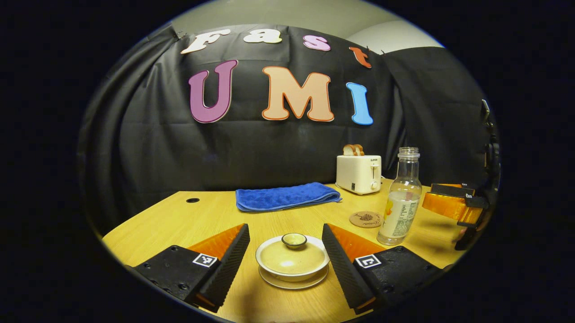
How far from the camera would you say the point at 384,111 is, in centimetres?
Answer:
68.7 centimetres
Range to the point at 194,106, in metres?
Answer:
0.505 metres
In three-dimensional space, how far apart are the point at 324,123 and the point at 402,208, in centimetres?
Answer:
57.2 centimetres
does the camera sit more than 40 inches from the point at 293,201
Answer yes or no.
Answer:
No
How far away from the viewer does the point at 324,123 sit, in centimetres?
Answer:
64.2 centimetres
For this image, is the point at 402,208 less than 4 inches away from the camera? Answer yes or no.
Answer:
No
